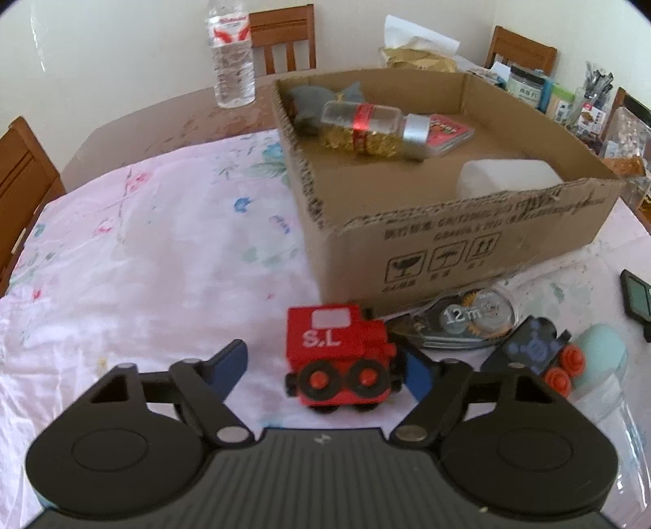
Operator: Tell me how far into the scene the spot at (x=570, y=381) sits, measured from the camera. Answer in inches.
Robot: 4.6
Operator: Depth reading at the spot at (x=435, y=172) (inches)?
Robot: 9.2
Operator: i need the depth for the spot at (x=556, y=384)
Answer in inches.
Robot: 4.3
Operator: Which would the camera see as farther away: the spot at (x=532, y=355) or the spot at (x=514, y=383)?
Robot: spot at (x=532, y=355)
Operator: i need the depth for the spot at (x=259, y=18)
Answer in inches.
Robot: 31.2
